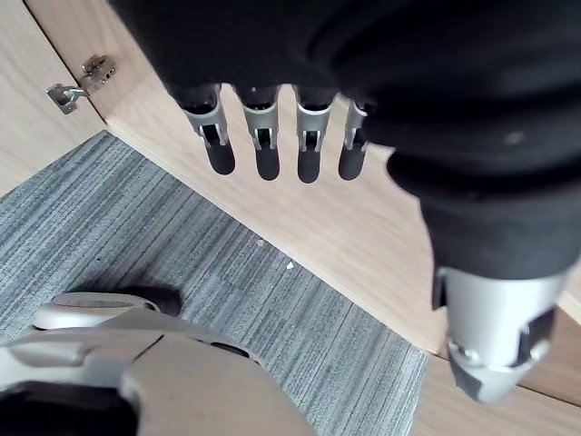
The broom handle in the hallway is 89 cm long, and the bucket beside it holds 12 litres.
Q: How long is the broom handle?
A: The broom handle is 89 cm long.
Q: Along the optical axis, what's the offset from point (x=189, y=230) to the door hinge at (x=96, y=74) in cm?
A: Approximately -15.5 cm.
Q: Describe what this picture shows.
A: A robot hand with black and silver fingers hangs over a pale wooden cabinet with an open door, with striped grey carpet and a light-coloured part of a robot below.
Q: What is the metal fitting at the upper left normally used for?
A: Letting a door swing open and shut
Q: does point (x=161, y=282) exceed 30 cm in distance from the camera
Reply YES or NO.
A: YES.
